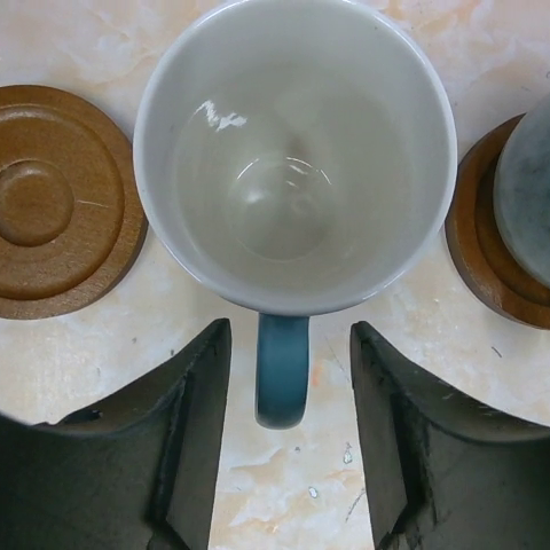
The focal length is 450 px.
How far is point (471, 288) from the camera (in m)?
0.222
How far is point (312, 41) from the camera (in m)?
0.118
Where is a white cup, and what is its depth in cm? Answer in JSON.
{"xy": [295, 140], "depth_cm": 16.2}
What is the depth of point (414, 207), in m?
0.122
